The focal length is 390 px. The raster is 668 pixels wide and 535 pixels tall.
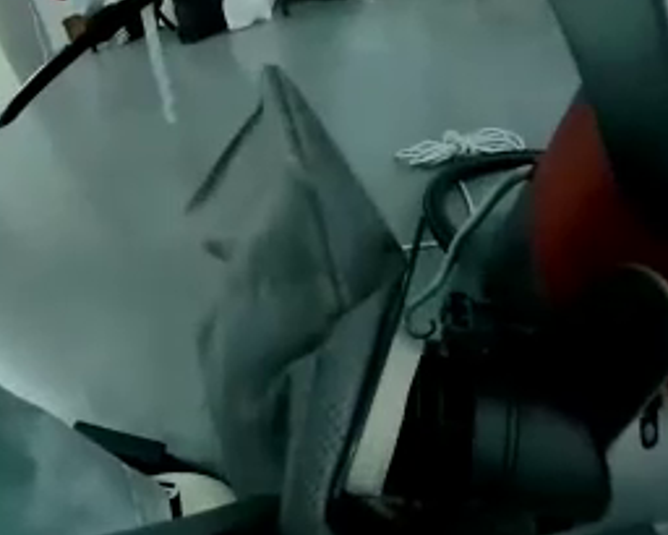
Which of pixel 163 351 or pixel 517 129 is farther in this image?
pixel 517 129

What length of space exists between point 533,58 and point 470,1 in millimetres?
861

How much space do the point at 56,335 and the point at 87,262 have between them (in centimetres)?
18.3

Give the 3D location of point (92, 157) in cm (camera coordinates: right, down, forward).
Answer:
(-72.2, -33.8, 107.2)

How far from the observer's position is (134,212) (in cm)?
84.7

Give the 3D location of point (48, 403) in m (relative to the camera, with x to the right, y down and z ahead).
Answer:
(-0.467, 0.213, 0.538)

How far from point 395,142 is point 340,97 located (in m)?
0.301

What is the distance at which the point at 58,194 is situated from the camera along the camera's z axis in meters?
0.961

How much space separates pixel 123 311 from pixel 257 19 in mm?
1744

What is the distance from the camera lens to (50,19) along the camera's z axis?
215.2 centimetres

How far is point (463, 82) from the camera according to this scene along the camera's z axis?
3.754 ft

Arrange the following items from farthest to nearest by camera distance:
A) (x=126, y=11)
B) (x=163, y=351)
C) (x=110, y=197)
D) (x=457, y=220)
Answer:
(x=110, y=197), (x=457, y=220), (x=163, y=351), (x=126, y=11)

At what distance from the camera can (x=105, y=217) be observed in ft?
2.793

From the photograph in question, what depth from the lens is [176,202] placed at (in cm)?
85.1

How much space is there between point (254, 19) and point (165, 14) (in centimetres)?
53.4

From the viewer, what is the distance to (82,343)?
24.23 inches

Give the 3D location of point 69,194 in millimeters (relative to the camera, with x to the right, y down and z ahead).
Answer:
(-711, -207, 949)

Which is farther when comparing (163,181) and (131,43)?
(131,43)

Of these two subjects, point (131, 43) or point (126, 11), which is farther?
point (131, 43)

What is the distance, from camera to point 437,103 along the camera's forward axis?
105.7 centimetres

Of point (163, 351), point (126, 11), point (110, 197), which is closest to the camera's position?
point (126, 11)

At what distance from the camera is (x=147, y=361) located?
0.577m

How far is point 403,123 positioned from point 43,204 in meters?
0.989
